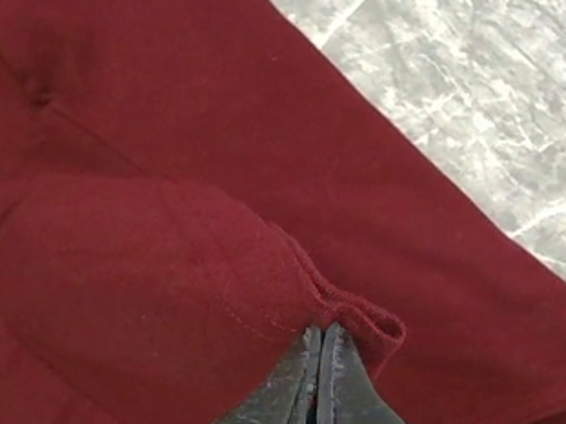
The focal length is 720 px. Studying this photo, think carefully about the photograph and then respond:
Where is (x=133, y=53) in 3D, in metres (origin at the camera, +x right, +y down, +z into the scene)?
(-0.068, -0.072, 0.341)

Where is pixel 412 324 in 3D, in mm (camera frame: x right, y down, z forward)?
(59, 52, 322)

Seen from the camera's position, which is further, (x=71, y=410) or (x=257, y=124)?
(x=257, y=124)

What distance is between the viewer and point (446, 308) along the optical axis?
0.322m

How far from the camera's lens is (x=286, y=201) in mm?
331

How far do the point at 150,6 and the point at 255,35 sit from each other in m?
0.051

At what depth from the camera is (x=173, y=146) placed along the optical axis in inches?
13.08

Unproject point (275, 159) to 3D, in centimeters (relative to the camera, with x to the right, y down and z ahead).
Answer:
(-0.3, -2.4, 33.6)

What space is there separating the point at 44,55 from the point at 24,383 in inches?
5.58

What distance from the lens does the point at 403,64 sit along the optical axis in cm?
35.9

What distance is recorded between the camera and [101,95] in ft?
1.097

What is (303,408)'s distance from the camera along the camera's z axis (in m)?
0.100

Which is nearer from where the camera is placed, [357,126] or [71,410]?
[71,410]

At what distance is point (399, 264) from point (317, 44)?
0.382 feet

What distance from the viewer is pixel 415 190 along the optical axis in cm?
33.5

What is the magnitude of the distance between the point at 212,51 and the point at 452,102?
120 mm

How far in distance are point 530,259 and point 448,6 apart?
13.8 cm

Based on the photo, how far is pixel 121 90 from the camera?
0.336 metres

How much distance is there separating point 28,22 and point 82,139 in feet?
0.180

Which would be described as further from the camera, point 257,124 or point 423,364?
point 257,124

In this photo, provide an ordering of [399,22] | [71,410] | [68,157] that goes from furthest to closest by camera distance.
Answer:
[399,22], [68,157], [71,410]

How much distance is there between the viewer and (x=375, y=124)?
34.2cm

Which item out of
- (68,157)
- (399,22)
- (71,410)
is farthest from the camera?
(399,22)
